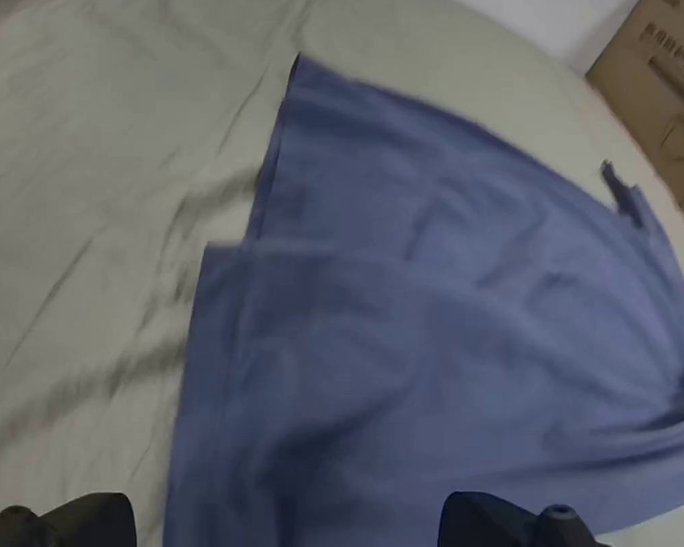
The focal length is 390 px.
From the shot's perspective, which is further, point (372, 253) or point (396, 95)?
point (396, 95)

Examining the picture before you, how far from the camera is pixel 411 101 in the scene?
34.5 centimetres

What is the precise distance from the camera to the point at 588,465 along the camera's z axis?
193 millimetres

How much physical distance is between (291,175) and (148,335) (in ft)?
0.43

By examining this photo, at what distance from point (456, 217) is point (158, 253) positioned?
19.5cm

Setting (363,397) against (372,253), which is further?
(372,253)

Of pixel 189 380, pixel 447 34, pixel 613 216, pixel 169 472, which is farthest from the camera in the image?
pixel 447 34

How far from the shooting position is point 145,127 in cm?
21.7

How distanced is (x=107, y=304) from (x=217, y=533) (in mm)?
110

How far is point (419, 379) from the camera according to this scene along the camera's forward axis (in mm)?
184

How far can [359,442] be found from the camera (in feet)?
0.51

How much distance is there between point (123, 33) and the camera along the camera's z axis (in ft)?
0.92

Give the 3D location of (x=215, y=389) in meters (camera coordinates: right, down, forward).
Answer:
(-0.052, 0.048, 0.149)

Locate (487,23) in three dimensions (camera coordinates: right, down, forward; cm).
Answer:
(38.5, -64.5, 83.0)

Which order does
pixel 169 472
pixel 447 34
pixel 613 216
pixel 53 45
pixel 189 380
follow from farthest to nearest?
pixel 447 34 > pixel 613 216 > pixel 53 45 > pixel 189 380 > pixel 169 472

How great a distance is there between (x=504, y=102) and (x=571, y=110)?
0.999ft

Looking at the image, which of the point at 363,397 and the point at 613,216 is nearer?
the point at 363,397

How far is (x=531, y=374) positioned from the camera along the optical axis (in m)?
0.21

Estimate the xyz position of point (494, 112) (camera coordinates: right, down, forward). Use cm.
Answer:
(18.4, -19.3, 42.0)

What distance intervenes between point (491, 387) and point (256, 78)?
0.914ft

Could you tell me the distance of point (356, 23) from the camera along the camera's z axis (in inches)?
17.39

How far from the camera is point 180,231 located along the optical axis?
18.4 cm

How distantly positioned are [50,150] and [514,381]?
31.2cm
